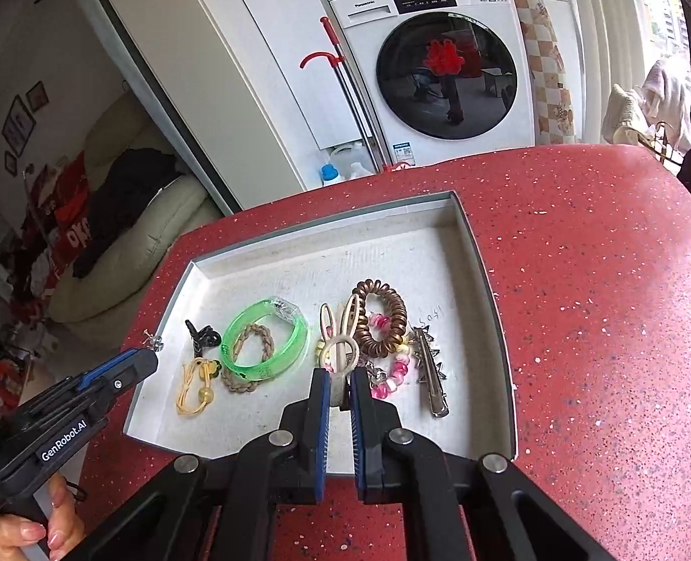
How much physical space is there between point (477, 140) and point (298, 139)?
0.662 meters

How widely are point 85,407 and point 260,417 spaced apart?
126mm

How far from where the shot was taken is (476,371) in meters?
0.171

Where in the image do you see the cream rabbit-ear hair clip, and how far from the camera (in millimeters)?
(340,345), 143 millimeters

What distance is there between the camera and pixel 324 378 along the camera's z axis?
4.25 inches

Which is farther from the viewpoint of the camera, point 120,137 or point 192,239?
point 120,137

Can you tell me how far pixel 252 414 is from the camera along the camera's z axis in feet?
0.672

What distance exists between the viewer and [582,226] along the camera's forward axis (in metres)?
0.212

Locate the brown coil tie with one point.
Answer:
(385,320)

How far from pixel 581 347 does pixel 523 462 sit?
8.4 centimetres

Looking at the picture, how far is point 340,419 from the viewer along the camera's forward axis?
7.17 inches

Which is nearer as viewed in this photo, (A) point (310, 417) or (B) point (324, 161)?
(A) point (310, 417)

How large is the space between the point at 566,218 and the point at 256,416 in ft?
1.018

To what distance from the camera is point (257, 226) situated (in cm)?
39.6

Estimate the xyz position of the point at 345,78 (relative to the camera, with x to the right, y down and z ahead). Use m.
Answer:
(0.003, -0.585, 0.751)

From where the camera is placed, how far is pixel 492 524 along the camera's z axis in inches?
1.78

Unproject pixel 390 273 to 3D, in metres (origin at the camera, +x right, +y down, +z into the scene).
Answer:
(0.037, -0.006, 0.250)

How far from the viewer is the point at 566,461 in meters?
0.116

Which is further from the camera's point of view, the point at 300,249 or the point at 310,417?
the point at 300,249
